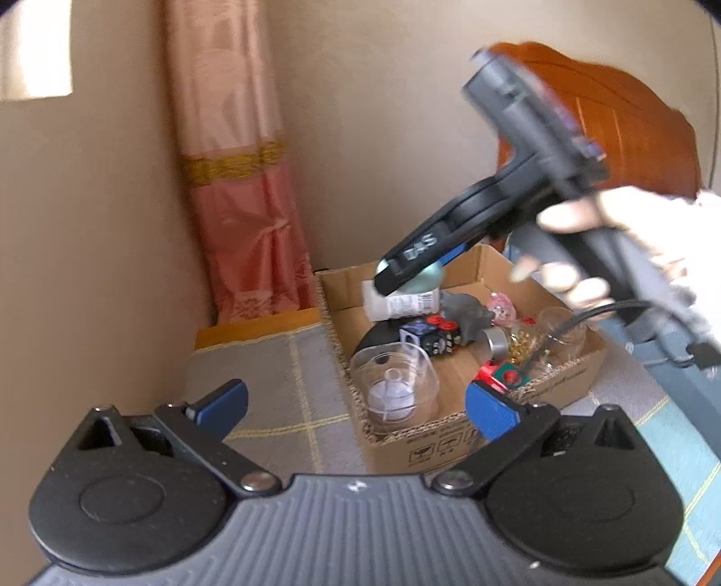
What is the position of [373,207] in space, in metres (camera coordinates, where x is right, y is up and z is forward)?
(0.057, 0.313, 1.076)

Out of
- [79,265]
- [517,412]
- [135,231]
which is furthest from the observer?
[135,231]

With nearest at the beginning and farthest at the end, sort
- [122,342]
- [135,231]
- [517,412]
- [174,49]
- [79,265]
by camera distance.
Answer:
1. [517,412]
2. [79,265]
3. [122,342]
4. [135,231]
5. [174,49]

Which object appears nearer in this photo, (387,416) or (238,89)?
(387,416)

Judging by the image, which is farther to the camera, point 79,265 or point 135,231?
point 135,231

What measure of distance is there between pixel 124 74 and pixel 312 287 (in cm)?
69.7

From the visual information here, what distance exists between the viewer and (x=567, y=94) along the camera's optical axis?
847mm

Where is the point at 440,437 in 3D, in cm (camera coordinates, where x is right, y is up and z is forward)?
(6.2, -9.8, 22.7)

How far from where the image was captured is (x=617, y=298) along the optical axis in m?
0.157

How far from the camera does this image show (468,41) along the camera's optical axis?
2.662ft

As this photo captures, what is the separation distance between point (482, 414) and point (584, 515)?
7.4cm

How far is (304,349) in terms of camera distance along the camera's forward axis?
15.91 inches

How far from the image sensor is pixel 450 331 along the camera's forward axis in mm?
344

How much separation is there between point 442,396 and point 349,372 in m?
0.108

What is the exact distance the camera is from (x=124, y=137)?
0.343 metres

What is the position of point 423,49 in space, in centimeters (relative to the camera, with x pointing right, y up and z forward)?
(21.1, 79.2, 81.4)

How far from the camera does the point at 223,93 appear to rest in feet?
1.610

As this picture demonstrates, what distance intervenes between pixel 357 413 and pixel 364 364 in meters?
0.068

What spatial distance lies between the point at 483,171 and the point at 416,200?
0.929ft

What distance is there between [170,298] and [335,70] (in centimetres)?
78.5

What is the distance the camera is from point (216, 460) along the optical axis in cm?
6.6

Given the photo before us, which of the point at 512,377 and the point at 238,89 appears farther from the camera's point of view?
the point at 238,89

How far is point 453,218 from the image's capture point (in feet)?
0.575
